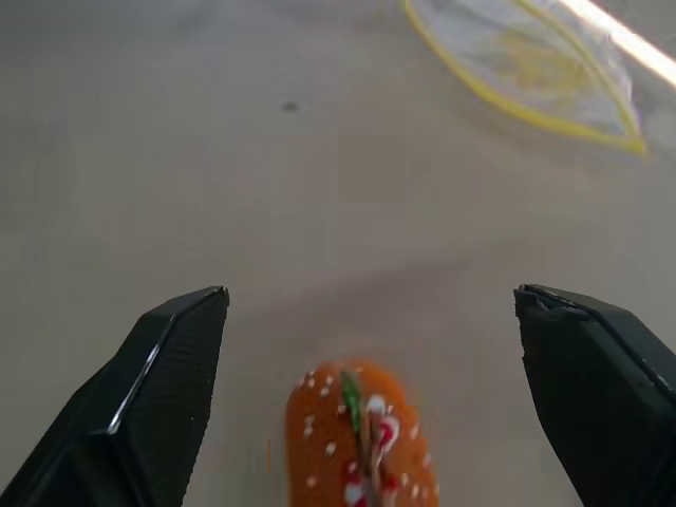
The spot at pixel (x=192, y=427) or the spot at pixel (x=603, y=88): which one is nearer the camera?
A. the spot at pixel (x=603, y=88) B. the spot at pixel (x=192, y=427)
=> B
Can you tell how far the spot at pixel (x=608, y=38) is from the camera?
A. 86.2 inches B. 11.4 inches C. 22.4 inches D. 44.0 inches
=> B
Guess how far the spot at pixel (x=529, y=25) is from the lens.
A. 30.7 inches B. 18.4 inches C. 11.1 inches D. 6.7 inches
=> C
